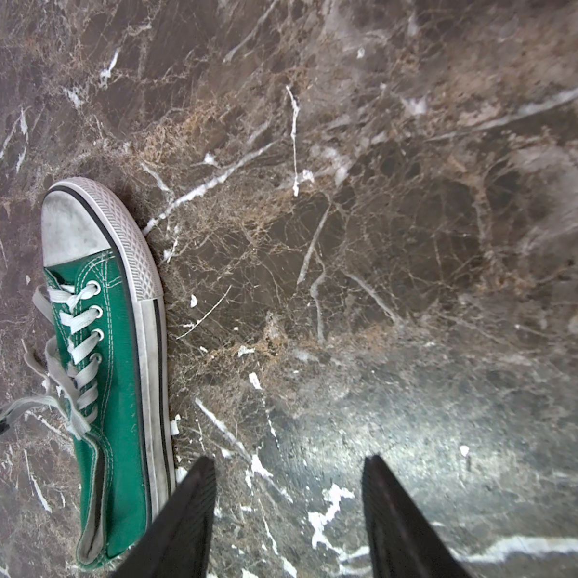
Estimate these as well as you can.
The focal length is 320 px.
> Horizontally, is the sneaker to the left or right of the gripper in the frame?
left
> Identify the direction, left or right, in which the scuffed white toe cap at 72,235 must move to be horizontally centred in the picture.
right
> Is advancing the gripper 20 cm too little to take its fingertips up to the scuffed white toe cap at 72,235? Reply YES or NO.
NO
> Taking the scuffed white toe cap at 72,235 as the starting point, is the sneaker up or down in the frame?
down
